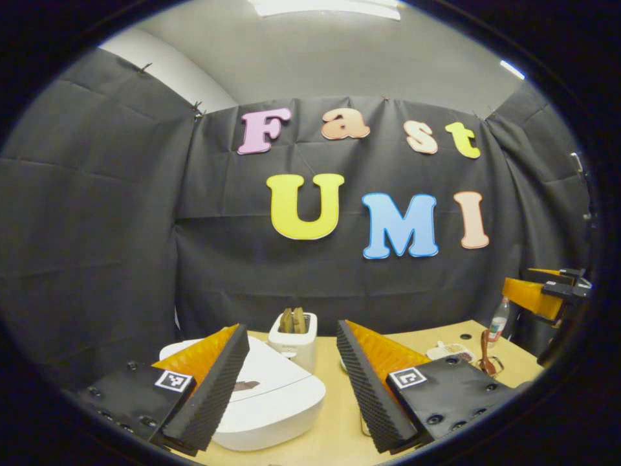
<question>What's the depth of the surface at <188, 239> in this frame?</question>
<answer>About 0.961m.</answer>
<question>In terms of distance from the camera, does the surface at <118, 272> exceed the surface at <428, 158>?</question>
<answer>No.</answer>
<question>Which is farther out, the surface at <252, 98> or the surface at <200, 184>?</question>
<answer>The surface at <252, 98>.</answer>
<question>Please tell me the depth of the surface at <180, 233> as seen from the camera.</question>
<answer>About 0.975m.</answer>
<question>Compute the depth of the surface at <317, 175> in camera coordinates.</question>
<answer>About 0.926m.</answer>
